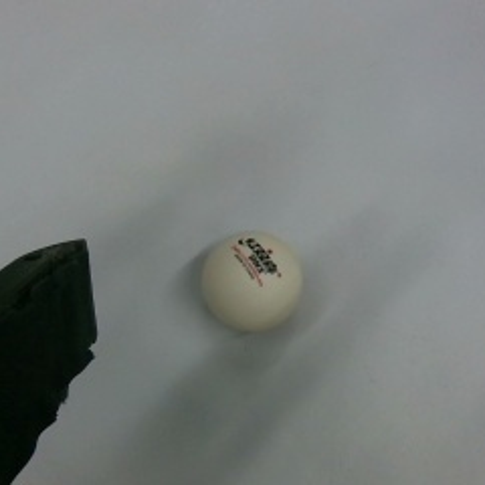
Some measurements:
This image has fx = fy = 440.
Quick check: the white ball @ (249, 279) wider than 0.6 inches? yep
